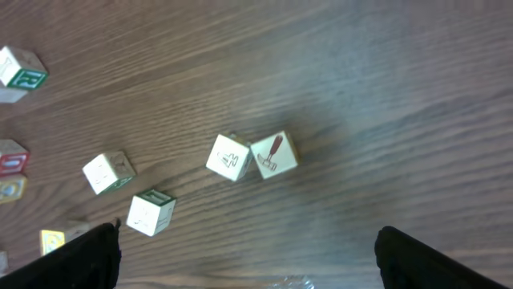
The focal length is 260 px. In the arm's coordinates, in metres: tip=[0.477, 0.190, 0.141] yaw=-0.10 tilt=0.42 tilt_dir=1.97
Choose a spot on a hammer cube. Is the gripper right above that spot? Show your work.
Hammer cube: at (273, 152)
Going straight down, the gripper lands at: (288, 172)
Error right in the picture ≈ -0.009 m
Error up in the picture ≈ 0.020 m
Picture right, in the arm's axes = (cos(yaw), sin(yaw)) = (cos(-0.10), sin(-0.10)) = (0.995, -0.100)
Picture up, in the arm's axes = (-sin(yaw), cos(yaw)) = (0.100, 0.995)
Move = error right × picture right + error up × picture up = -0.009 × (0.995, -0.100) + 0.020 × (0.100, 0.995) = (-0.007, 0.021) m
Goal = tip + move = (0.477, 0.190) + (-0.007, 0.021) = (0.470, 0.211) m
Distance to move = √((-0.007)² + 0.021²) = 0.022 m
Lined up (within 0.02 m)? 0.022 ≥ 0.02, so no
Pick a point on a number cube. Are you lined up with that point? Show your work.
Number cube: at (230, 156)
Going straight down, the gripper lands at: (288, 172)
Error right in the picture ≈ -0.046 m
Error up in the picture ≈ 0.017 m
Picture right, in the arm's axes = (cos(yaw), sin(yaw)) = (cos(-0.10), sin(-0.10)) = (0.995, -0.100)
Picture up, in the arm's axes = (-sin(yaw), cos(yaw)) = (0.100, 0.995)
Move = error right × picture right + error up × picture up = -0.046 × (0.995, -0.100) + 0.017 × (0.100, 0.995) = (-0.044, 0.022) m
Goal = tip + move = (0.477, 0.190) + (-0.044, 0.022) = (0.433, 0.212) m
Distance to move = √((-0.044)² + 0.022²) = 0.049 m
Lined up (within 0.02 m)? 0.049 ≥ 0.02, so no
